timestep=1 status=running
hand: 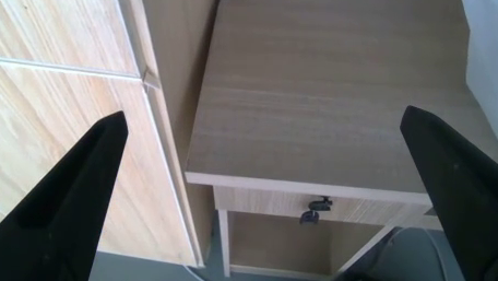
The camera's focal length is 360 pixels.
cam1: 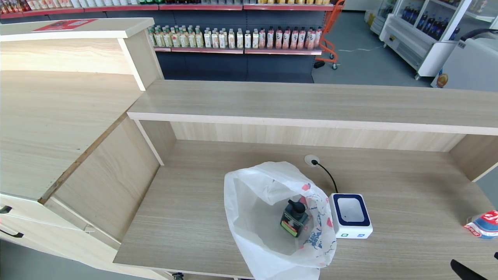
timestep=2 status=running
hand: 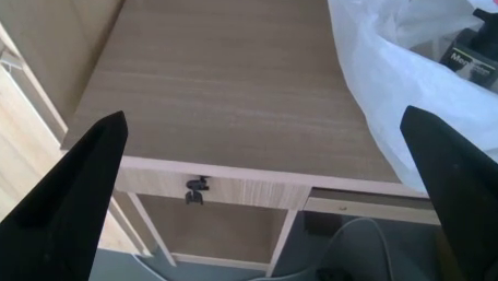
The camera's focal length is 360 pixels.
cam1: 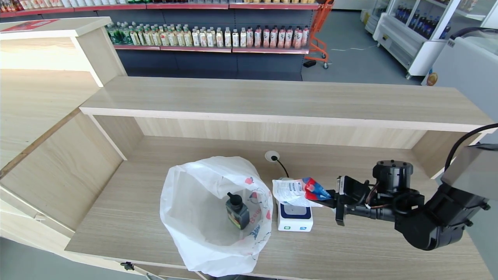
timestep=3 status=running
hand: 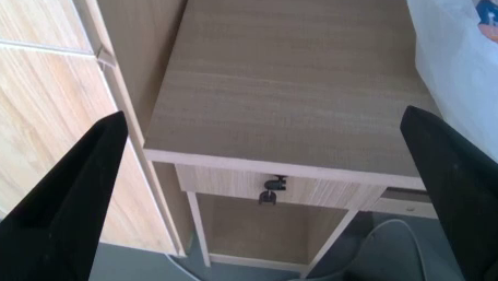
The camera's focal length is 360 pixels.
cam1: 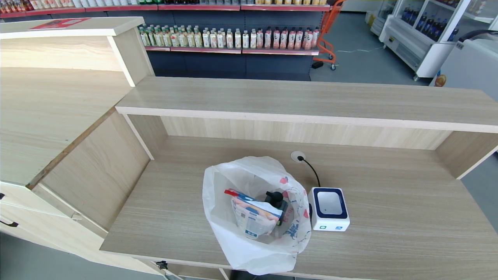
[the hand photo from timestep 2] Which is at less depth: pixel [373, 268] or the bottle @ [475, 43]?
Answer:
the bottle @ [475, 43]
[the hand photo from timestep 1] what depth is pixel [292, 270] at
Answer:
94.6 centimetres
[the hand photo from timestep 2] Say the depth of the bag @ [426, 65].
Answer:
31.5 centimetres
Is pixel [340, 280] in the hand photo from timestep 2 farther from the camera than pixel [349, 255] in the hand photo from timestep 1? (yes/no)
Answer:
yes
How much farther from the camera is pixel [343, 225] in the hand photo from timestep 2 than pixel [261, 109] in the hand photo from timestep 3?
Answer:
66.5 centimetres
